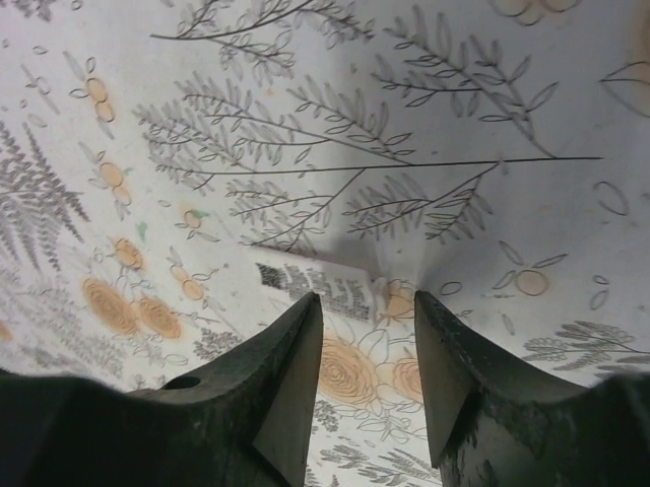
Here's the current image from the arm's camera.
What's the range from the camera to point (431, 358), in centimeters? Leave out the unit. 10.8
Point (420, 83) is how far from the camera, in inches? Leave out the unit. 4.4
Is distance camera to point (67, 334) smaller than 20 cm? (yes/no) no
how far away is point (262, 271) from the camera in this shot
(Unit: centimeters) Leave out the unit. 18.2
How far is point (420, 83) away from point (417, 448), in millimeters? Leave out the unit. 157
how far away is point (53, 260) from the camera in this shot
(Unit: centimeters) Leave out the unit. 26.5
